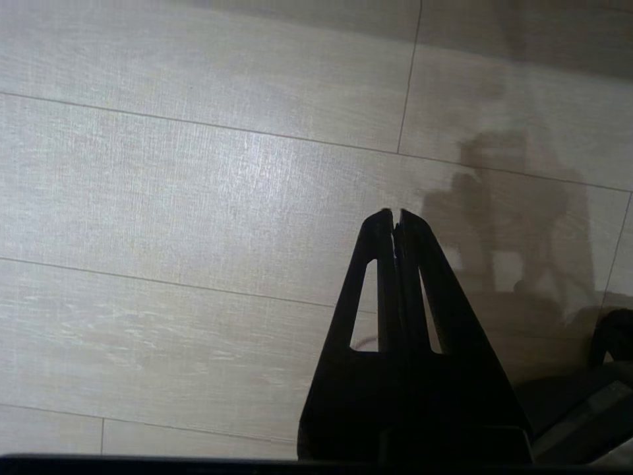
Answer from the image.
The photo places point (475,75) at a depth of 477 mm.
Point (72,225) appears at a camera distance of 551 mm.
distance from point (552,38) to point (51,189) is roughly 612 mm
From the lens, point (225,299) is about 547 mm away.
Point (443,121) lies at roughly 489 mm from the camera.
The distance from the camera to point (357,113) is 497 mm.
